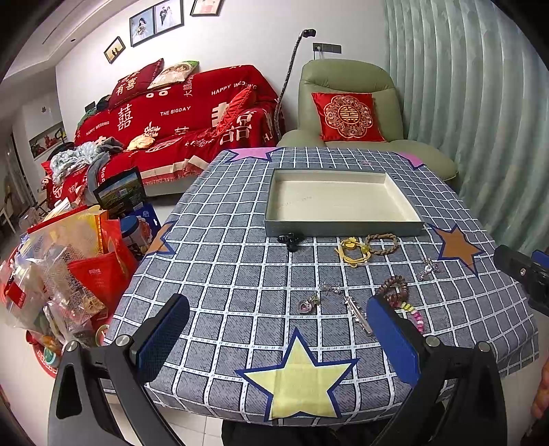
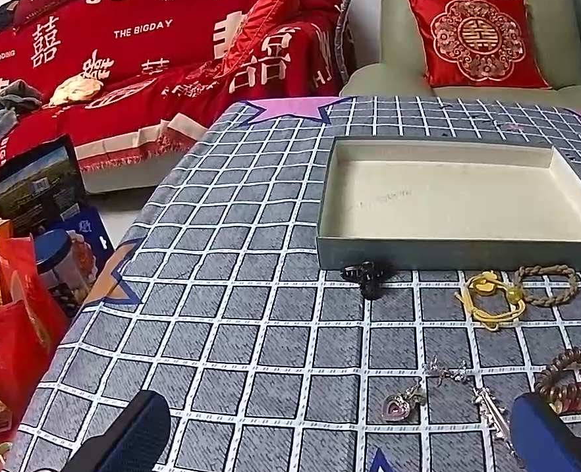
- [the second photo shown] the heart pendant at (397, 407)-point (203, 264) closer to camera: heart pendant at (397, 407)
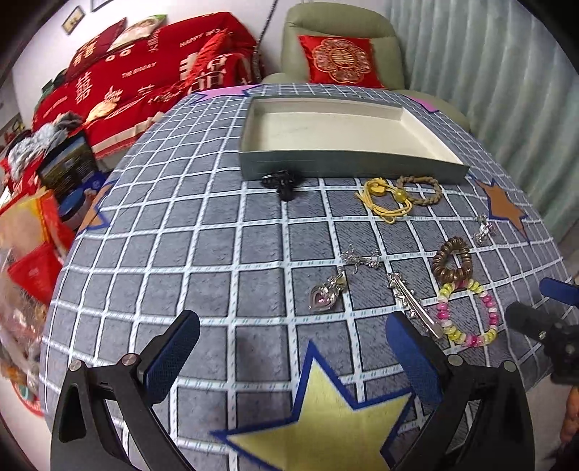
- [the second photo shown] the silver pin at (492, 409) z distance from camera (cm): 22
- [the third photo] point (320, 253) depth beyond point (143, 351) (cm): 10
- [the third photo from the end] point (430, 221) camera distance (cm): 37
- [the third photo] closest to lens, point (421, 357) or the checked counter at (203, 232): point (421, 357)
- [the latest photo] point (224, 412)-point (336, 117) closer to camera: point (224, 412)
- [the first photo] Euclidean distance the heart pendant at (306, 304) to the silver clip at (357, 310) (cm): 6
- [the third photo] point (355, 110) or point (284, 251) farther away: point (355, 110)
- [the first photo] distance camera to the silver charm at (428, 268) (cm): 28
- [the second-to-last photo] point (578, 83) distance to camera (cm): 115
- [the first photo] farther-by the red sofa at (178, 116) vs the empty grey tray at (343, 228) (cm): 115
